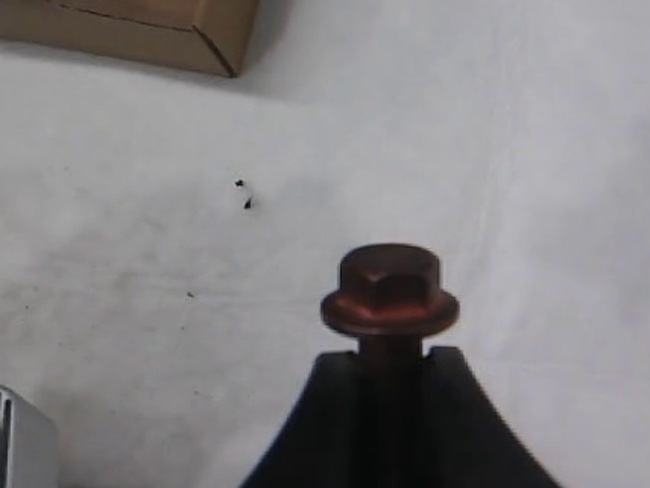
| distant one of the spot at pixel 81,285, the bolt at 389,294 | spot at pixel 81,285 |
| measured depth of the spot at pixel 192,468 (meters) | 0.310 |
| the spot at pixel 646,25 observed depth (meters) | 0.303 |
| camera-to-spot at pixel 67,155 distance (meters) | 0.337 |
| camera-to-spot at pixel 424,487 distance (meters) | 0.101 |
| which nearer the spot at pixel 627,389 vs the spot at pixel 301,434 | spot at pixel 301,434 |
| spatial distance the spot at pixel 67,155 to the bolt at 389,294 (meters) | 0.275 |
